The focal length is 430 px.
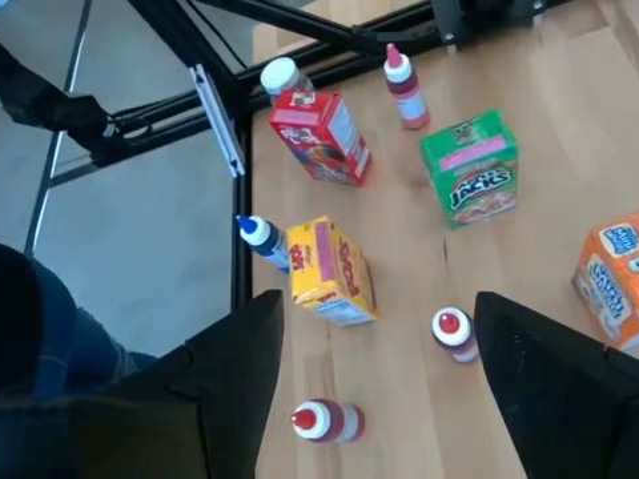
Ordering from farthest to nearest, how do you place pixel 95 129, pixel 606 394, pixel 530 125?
1. pixel 95 129
2. pixel 530 125
3. pixel 606 394

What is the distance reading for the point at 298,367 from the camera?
18.38 inches

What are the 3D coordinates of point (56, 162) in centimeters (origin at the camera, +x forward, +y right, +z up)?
(237.0, -139.9, 40.9)

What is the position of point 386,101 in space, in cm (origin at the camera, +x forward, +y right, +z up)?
(56.2, 8.9, 18.1)

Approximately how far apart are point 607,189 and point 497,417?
0.244m

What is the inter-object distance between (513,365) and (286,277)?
0.442 metres

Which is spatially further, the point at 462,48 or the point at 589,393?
the point at 462,48

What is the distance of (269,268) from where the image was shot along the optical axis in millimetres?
536

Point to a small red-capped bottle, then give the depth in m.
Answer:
(455,334), 0.322 m

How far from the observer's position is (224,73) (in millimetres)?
592

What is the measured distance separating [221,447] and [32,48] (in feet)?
12.293

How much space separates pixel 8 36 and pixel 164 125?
347.5cm

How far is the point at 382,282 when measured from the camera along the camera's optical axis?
467 mm

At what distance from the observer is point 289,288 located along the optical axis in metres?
0.510

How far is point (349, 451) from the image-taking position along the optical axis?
412 millimetres

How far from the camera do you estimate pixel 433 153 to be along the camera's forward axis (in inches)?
14.21

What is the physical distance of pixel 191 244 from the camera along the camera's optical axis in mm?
1762

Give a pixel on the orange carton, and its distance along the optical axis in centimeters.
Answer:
(634, 277), 26.4 centimeters

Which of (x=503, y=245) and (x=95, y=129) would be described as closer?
(x=503, y=245)
